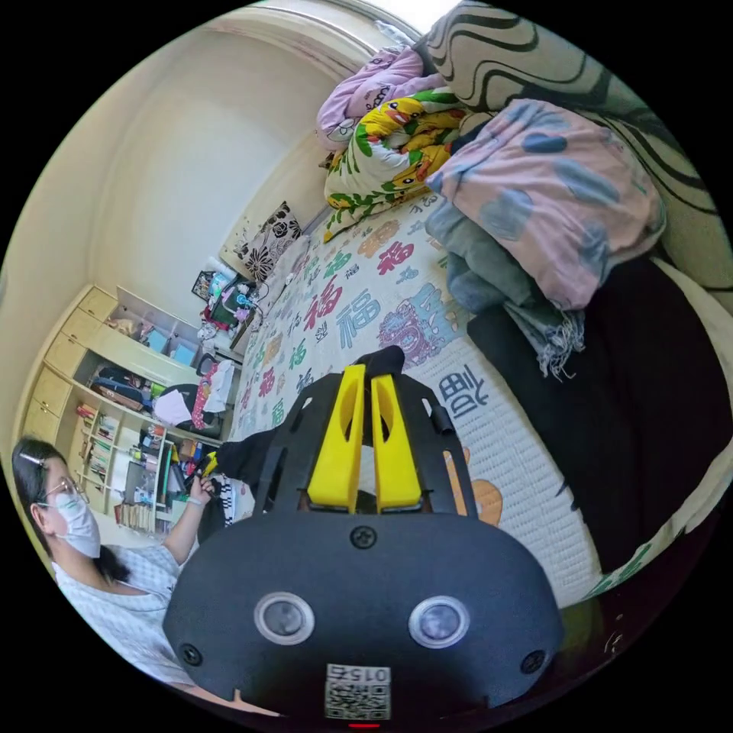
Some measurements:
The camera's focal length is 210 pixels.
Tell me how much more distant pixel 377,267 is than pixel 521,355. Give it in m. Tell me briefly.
The depth of pixel 377,267 exceeds that of pixel 521,355 by 0.360m.
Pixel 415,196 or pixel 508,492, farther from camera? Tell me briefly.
Comparing pixel 415,196 with pixel 508,492, the object at greater depth is pixel 415,196.
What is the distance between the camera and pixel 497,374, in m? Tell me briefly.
Looking through the camera, pixel 497,374 is about 0.259m away.
